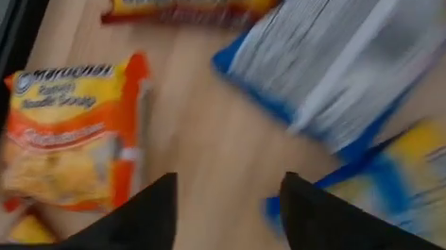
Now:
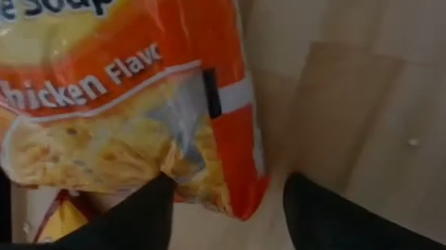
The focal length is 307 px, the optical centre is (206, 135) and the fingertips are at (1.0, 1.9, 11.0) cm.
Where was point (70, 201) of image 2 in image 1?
[34, 214]
